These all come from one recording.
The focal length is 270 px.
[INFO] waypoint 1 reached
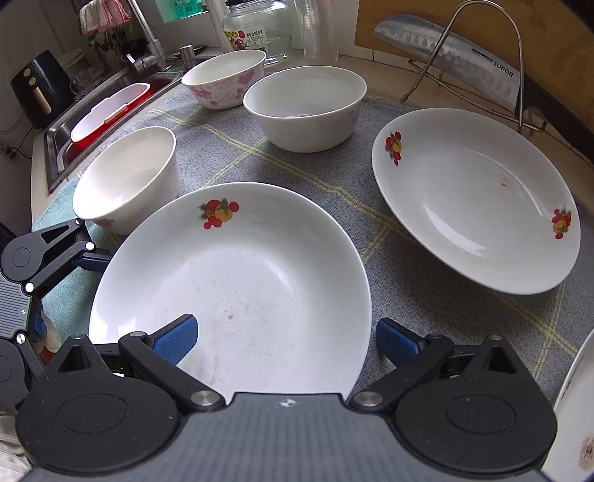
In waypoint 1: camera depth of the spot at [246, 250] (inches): 7.5
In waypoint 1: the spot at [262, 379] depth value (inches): 5.7
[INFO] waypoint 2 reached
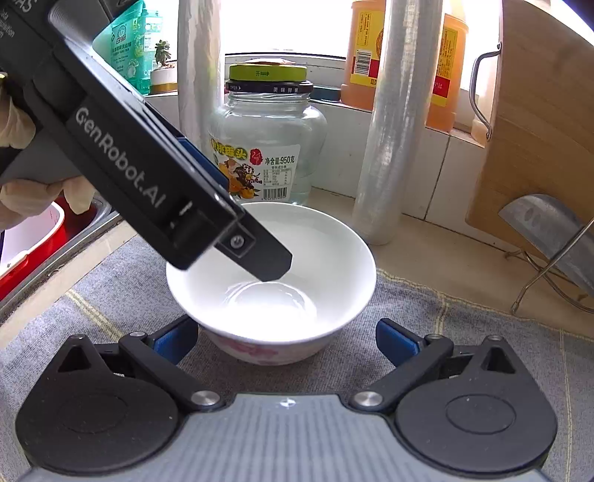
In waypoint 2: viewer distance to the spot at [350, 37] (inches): 9.2
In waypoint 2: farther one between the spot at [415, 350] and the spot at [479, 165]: spot at [479, 165]
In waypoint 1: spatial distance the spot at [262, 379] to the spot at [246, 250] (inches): 3.4
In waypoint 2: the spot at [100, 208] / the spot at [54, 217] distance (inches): 2.7
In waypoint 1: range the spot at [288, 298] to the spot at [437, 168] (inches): 6.4
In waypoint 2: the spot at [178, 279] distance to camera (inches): 5.1
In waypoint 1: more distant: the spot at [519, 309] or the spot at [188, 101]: spot at [188, 101]
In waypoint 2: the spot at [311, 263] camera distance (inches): 7.2
